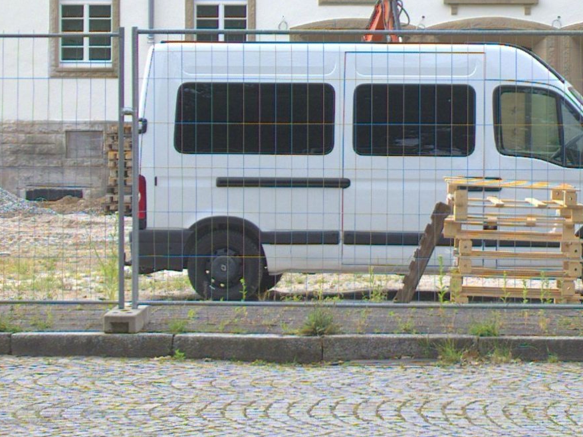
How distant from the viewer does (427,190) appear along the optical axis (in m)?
20.6

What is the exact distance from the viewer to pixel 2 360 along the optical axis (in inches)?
585

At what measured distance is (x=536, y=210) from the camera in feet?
56.9

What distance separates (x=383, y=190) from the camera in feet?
67.8

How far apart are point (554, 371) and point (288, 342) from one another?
72.2 inches

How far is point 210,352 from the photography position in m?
15.0

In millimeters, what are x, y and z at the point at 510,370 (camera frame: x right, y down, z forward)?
(1385, 959, 14420)

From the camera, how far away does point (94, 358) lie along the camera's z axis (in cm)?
1496

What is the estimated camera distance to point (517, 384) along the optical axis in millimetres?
13224

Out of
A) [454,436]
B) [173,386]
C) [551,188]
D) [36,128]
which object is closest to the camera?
[454,436]

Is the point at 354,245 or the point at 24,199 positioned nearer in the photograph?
the point at 354,245

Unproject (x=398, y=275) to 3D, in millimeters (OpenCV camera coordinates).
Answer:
(978, 520, 20765)

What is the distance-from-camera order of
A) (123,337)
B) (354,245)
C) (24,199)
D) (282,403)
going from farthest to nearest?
(24,199), (354,245), (123,337), (282,403)

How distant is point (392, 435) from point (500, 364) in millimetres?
4171

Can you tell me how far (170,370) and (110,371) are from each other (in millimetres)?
370

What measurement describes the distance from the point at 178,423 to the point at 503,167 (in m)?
9.92

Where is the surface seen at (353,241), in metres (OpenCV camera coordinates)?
(0.57, 0.21, 20.72)

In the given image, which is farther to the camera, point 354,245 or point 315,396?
point 354,245

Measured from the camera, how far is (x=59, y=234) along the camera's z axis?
110ft

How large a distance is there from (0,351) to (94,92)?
3504 centimetres

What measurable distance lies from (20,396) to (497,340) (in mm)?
3725

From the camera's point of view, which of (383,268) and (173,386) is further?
(383,268)

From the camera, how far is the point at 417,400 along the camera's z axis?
1216 cm
